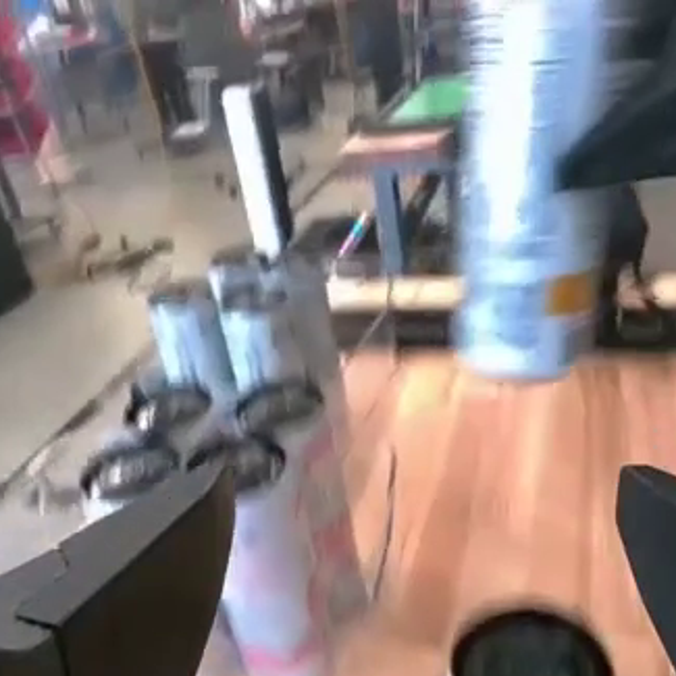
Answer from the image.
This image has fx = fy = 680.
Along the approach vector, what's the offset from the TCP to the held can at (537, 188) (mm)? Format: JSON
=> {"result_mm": 158}
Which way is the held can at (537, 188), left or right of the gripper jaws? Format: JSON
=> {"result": "right"}
